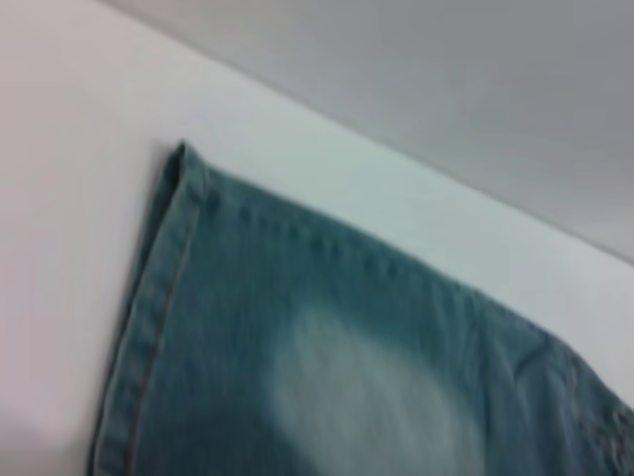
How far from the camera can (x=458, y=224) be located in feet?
1.580

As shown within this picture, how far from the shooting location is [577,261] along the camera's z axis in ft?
2.016

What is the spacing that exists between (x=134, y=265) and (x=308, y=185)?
13.5 centimetres

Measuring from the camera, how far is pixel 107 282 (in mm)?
258

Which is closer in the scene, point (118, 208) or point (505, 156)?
point (118, 208)

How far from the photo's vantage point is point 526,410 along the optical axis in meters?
0.431

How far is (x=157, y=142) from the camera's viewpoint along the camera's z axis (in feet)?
1.001

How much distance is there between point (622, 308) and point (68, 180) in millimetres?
587

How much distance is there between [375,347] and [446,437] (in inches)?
2.77

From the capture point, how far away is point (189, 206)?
0.301 m

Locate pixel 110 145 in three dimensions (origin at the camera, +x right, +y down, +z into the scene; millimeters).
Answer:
(-96, -43, 285)

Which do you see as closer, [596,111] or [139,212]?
[139,212]

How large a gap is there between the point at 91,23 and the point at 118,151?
0.070m

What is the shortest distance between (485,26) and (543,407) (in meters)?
0.269

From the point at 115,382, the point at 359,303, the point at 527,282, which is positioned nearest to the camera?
the point at 115,382

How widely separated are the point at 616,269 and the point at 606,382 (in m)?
0.175

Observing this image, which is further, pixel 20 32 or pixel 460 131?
pixel 460 131

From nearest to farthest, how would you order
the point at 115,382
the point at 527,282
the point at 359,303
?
the point at 115,382, the point at 359,303, the point at 527,282

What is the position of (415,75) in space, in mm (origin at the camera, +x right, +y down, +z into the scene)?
(60, -99, 374)

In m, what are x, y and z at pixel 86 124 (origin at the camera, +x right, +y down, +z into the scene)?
(-0.105, -0.052, 0.281)

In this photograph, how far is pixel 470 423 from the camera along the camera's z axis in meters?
0.385

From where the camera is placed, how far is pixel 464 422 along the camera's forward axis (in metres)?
0.382

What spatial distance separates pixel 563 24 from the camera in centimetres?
34.6
